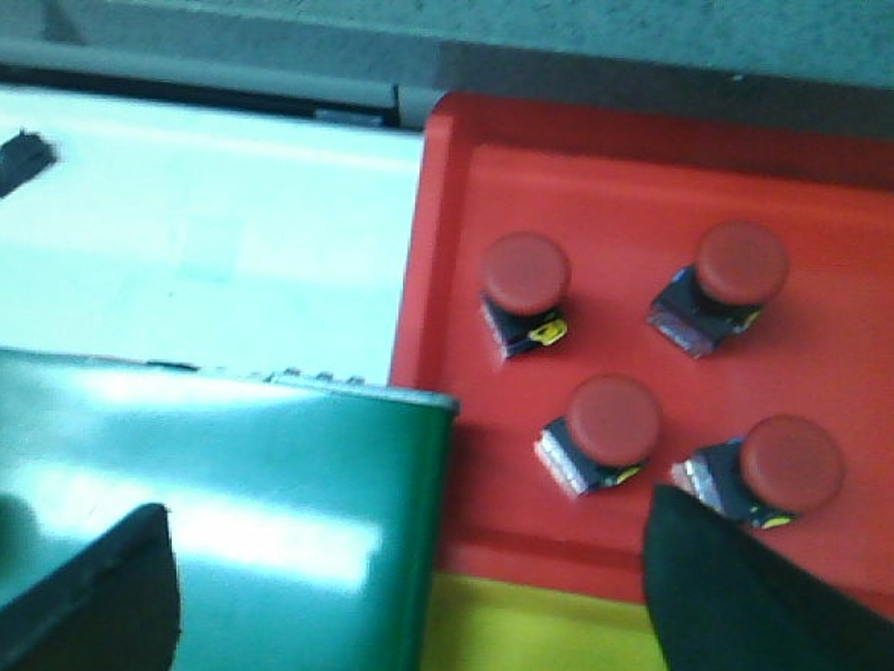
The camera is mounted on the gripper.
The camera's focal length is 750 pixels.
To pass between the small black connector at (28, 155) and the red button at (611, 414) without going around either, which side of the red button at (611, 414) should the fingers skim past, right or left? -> left
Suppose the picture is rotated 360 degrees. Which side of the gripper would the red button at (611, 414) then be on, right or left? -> right
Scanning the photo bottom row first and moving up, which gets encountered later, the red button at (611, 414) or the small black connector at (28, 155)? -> the small black connector
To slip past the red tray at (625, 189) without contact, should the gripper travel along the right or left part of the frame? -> left
